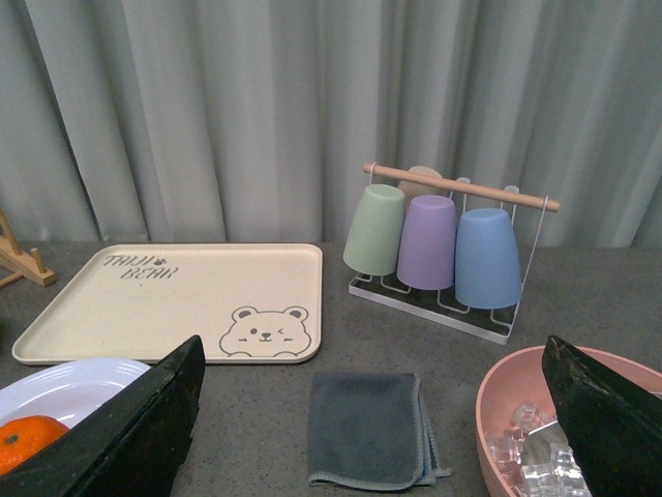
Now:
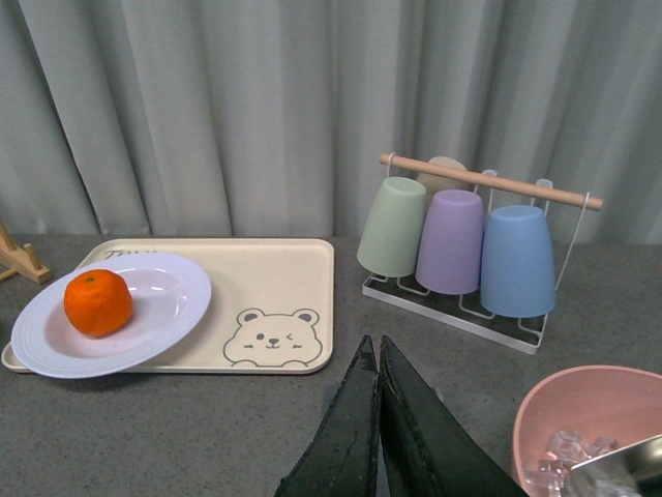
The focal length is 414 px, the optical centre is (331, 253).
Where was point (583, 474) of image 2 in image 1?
[540, 439]
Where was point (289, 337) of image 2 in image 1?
[280, 331]
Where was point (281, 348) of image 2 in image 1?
[273, 341]
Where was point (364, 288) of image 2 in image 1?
[350, 287]
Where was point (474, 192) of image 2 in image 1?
[449, 196]
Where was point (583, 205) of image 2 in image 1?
[543, 207]
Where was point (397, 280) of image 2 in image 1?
[381, 279]
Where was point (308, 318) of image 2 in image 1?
[298, 314]
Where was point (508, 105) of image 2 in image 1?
[481, 119]
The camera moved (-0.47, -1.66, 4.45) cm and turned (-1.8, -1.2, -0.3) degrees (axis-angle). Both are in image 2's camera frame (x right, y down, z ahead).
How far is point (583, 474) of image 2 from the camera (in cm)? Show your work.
In image 1: (540, 439)
Lens distortion: small
With the camera's turn undone = (540, 439) rotated by (1.8, 1.2, 0.3) degrees = (547, 427)
Parallax in y = 427 − 474 = -47 px
Pixels from centre = 427 − 253 = 174 px
Depth = (focal length × move down − pixels from centre × move ahead) ÷ parallax = (414 × (-1.66) − 174 × 4.45) ÷ (-47) = (-687.24 − 774.3) ÷ (-47) = -1461.54 ÷ (-47) = 31.1 cm
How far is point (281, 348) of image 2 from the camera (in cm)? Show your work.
In image 1: (273, 341)
Lens distortion: small
With the camera's turn undone = (273, 341) rotated by (1.8, 1.2, 0.3) degrees = (282, 327)
Parallax in y = 327 − 348 = -21 px
Pixels from centre = 327 − 253 = 74 px
Depth = (focal length × move down − pixels from centre × move ahead) ÷ parallax = (414 × (-1.66) − 74 × 4.45) ÷ (-21) = (-687.24 − 329.3) ÷ (-21) = -1016.54 ÷ (-21) = 48.4 cm
